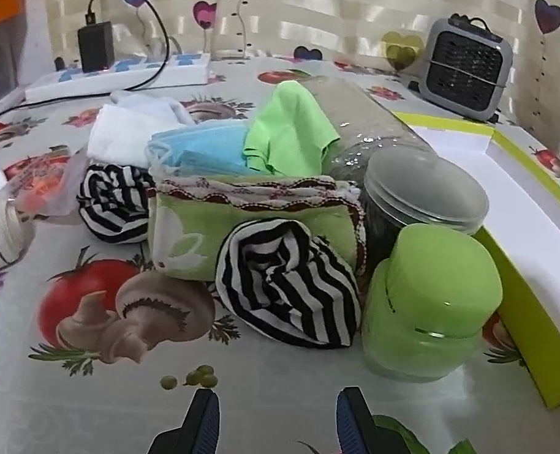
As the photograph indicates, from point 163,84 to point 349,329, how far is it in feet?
1.33

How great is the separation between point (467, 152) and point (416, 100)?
0.544 feet

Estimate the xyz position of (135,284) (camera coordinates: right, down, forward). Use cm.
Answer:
(-8.0, 3.0, 19.7)

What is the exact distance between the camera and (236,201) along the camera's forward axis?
184mm

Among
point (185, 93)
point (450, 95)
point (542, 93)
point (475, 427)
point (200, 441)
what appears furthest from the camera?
point (542, 93)

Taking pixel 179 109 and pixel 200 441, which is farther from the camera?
pixel 179 109

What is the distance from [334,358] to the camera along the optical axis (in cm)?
17.2

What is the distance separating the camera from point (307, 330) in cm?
16.7

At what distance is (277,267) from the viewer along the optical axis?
15.9 centimetres

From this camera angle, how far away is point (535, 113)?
57.5 centimetres

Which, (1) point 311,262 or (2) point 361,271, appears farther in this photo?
(2) point 361,271

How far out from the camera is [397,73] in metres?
0.60

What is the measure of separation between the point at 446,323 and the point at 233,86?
0.41 m

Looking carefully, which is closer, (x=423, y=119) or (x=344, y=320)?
(x=344, y=320)

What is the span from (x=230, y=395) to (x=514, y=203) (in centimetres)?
30.4

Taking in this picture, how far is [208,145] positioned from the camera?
0.25 metres

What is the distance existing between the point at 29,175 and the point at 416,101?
0.48 m

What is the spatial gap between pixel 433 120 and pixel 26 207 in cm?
35.9

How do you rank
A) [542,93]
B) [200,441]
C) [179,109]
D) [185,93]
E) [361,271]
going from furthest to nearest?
[542,93]
[185,93]
[179,109]
[361,271]
[200,441]

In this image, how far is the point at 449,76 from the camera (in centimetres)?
46.1

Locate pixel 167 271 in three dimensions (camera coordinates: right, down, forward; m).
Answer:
(-0.058, 0.022, 0.189)

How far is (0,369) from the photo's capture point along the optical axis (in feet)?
0.48

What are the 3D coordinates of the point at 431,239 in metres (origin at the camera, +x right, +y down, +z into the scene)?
(0.064, 0.003, 0.151)
